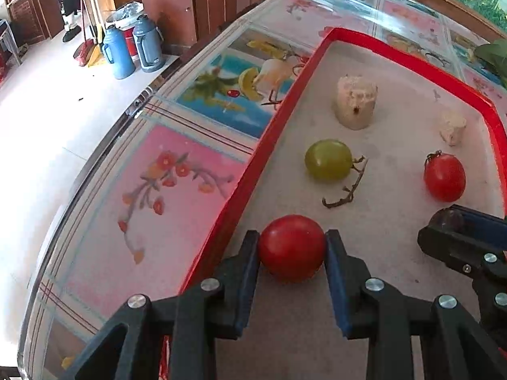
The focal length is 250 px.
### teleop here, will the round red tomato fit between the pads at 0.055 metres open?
yes

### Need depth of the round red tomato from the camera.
0.100 metres from the camera.

